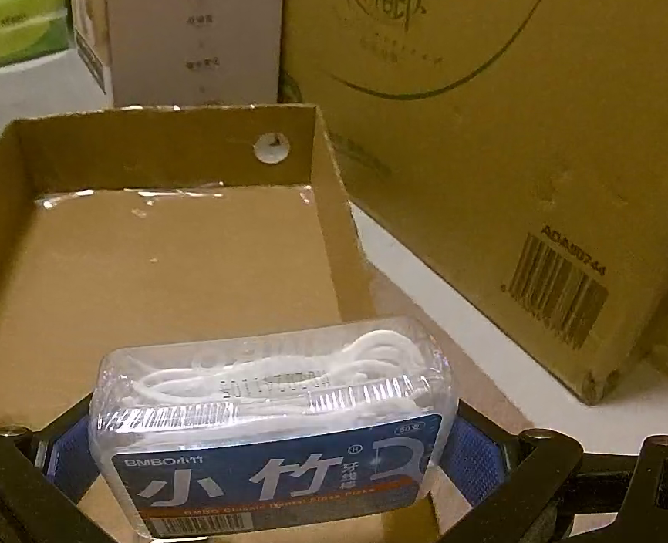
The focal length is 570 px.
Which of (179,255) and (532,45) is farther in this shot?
(179,255)

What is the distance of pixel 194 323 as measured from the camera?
309mm

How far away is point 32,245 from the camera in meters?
0.34

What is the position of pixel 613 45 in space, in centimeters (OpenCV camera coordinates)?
(12.0, -9.3, 20.9)

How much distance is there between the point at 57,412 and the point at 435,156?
247 mm

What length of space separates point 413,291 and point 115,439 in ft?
0.87

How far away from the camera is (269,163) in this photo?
0.40 metres

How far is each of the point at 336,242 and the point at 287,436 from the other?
227 mm

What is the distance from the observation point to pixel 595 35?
0.21 metres

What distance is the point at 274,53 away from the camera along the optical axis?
0.41 meters

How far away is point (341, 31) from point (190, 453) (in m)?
0.32

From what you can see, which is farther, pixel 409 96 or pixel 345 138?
pixel 345 138

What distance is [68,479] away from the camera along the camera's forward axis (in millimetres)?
95

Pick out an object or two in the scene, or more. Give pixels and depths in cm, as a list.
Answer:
- white product box [192, 9]: 35.4 cm
- large brown carton [547, 1]: 22.5 cm

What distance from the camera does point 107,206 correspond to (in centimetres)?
37.7

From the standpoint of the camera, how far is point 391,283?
1.168ft

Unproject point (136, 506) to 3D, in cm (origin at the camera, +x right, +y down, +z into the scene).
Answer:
(-4.1, 5.0, 11.0)

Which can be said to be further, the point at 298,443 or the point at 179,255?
the point at 179,255
